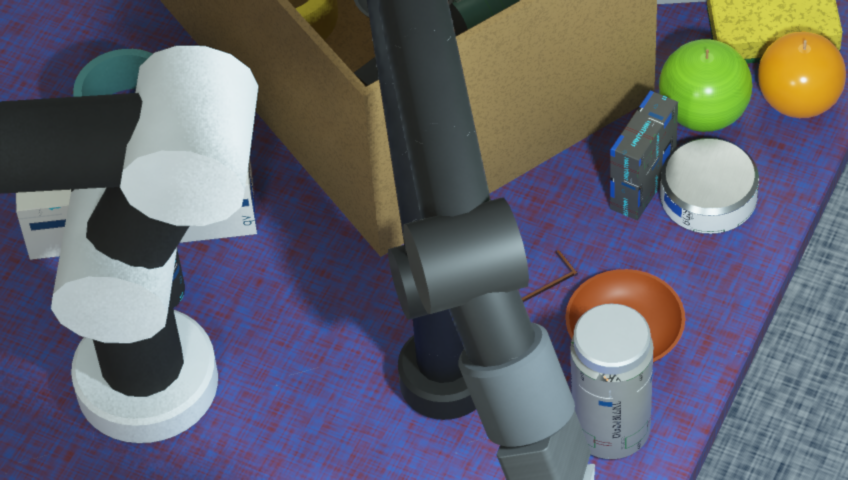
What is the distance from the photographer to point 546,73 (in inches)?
90.64

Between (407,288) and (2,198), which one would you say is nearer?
(407,288)

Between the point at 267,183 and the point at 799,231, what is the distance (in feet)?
1.552

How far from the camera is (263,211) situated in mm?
2379

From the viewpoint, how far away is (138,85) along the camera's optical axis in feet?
6.556

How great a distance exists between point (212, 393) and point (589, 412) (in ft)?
1.068

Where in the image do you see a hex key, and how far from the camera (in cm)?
(555, 282), 231.3 cm

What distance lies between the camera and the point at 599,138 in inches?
94.86

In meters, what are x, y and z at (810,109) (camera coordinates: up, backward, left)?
(0.116, -2.374, -0.342)

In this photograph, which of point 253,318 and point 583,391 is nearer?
point 583,391

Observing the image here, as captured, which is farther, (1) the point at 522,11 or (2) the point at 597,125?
(2) the point at 597,125

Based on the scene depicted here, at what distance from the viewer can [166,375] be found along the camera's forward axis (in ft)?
7.277

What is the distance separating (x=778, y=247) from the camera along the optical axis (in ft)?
7.637

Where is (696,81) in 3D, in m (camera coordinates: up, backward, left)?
(0.139, -2.352, -0.239)

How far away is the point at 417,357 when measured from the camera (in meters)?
2.218

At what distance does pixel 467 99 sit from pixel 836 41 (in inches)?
31.66

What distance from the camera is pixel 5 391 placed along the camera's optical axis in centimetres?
227.9

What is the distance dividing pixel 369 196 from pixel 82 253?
30.1 centimetres

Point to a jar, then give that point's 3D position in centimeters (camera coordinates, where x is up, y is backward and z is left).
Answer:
(612, 379), at (-11.0, -210.9, -14.8)
